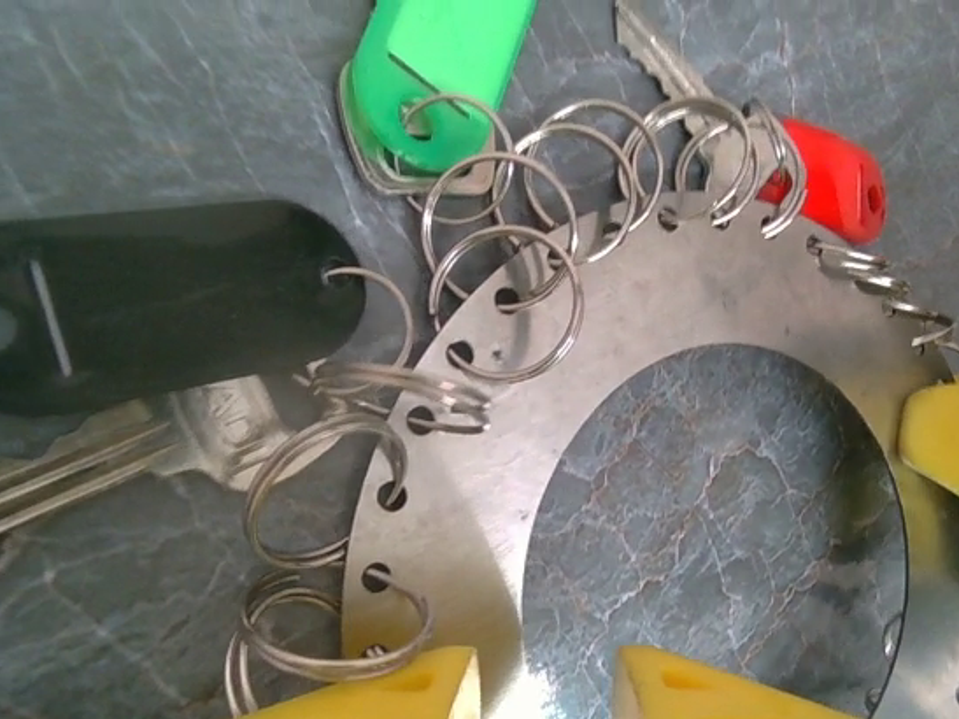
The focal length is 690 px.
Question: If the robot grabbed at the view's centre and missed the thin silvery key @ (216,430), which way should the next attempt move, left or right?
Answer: left

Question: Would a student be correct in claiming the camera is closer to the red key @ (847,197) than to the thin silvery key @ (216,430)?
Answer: no

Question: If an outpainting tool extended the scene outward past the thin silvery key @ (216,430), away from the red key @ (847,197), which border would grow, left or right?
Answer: left

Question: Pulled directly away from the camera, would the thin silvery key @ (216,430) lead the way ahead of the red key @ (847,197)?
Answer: no

